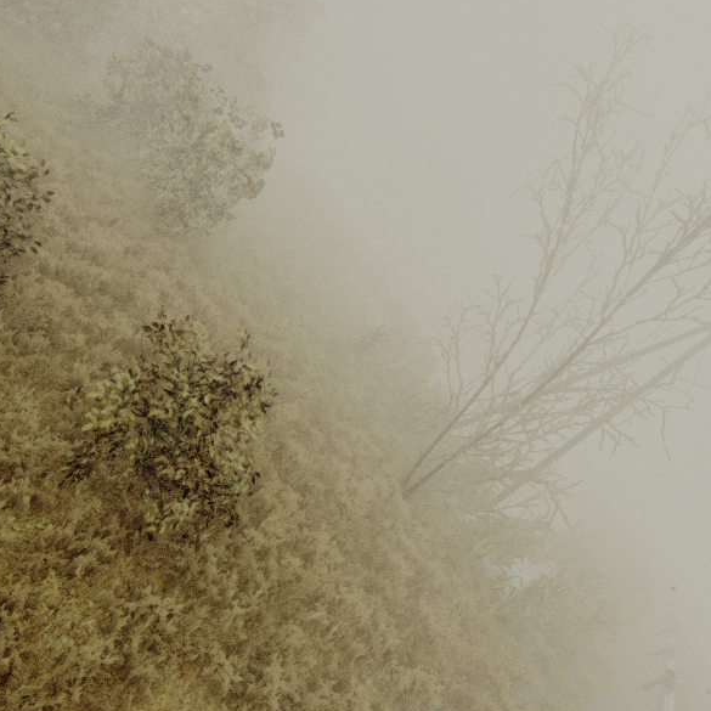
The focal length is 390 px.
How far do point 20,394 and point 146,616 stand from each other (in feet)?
10.4

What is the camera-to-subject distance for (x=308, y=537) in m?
6.85

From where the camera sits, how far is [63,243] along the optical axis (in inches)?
277

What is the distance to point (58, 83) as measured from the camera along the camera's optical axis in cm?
1193

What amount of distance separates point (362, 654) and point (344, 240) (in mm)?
26511

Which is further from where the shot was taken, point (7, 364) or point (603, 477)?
point (603, 477)

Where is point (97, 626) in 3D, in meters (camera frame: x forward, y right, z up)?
(3.98, -2.69, -2.82)

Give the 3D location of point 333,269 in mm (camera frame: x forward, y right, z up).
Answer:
(24520, -1423, 5456)

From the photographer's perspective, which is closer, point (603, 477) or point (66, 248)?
point (66, 248)

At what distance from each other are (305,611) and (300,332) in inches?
344

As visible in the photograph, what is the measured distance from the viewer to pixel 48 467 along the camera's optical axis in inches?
174

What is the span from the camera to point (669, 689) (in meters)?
13.9

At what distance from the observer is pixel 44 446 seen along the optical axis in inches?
164

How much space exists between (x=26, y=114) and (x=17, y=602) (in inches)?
417

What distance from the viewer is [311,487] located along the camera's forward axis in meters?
7.97

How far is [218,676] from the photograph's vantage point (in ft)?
13.9

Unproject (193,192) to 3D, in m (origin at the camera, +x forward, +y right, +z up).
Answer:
(10.25, -4.34, 4.36)

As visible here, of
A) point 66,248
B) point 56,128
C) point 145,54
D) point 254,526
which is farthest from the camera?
point 145,54

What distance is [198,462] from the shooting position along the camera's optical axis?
4.05 m

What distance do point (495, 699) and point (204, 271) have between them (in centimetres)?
1166

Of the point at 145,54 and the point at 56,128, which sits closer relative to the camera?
the point at 56,128

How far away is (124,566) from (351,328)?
1439cm

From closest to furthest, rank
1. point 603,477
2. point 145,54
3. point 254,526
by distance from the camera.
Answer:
point 254,526
point 145,54
point 603,477
